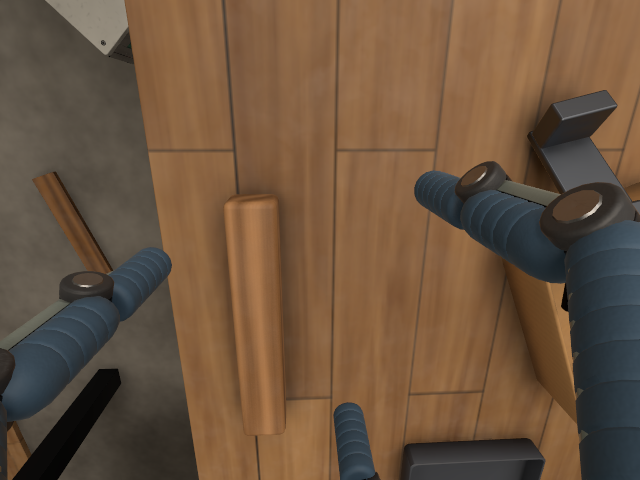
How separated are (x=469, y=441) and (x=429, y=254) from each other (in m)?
0.350

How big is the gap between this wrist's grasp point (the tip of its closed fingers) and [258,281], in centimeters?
26.1

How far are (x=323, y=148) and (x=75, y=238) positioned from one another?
4.105ft

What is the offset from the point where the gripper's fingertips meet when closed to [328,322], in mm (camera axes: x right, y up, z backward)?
(16, -90, -333)

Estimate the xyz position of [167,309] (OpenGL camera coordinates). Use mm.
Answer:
(-616, -281, -1422)

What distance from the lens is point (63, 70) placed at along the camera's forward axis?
3.673 feet

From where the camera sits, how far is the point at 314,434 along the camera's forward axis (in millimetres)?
567

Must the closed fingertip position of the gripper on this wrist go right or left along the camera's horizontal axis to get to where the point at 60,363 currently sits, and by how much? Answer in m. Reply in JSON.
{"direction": "left", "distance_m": 0.060}

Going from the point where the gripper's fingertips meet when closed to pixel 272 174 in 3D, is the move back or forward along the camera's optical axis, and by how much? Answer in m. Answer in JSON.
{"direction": "forward", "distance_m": 0.260}

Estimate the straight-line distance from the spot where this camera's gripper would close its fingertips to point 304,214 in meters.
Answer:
0.285

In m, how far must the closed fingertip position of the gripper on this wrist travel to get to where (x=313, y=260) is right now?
0.300

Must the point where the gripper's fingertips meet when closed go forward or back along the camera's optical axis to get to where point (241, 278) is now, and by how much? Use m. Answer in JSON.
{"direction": "forward", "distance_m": 0.249}

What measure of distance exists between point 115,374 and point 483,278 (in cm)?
155.6

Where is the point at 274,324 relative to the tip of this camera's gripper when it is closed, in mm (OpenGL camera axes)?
(-53, -78, -272)

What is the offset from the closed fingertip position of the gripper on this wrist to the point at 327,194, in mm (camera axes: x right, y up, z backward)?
(13, 83, -272)

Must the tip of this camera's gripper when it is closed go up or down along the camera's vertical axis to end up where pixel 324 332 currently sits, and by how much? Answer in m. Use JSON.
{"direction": "down", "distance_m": 0.106}

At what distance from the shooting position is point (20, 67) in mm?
1110

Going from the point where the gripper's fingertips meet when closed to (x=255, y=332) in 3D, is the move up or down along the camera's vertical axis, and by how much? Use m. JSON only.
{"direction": "down", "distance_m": 0.089}

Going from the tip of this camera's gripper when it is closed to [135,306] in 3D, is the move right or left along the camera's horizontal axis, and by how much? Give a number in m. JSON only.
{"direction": "left", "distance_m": 0.061}

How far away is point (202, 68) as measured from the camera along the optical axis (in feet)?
1.255
